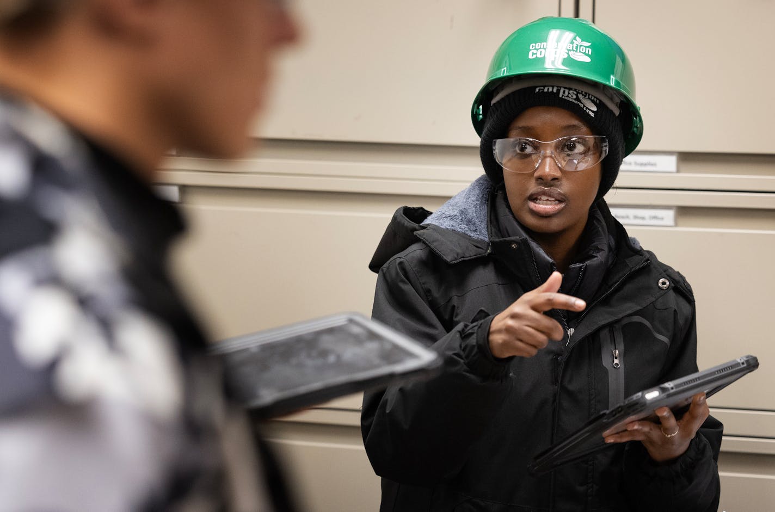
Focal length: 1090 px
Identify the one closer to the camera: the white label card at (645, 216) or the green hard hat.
The green hard hat.
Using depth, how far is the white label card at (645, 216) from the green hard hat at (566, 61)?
0.41 metres.
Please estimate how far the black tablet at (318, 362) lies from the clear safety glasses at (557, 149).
0.70 metres.
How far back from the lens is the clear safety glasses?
1.52 metres.
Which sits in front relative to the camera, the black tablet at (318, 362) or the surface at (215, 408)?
The surface at (215, 408).
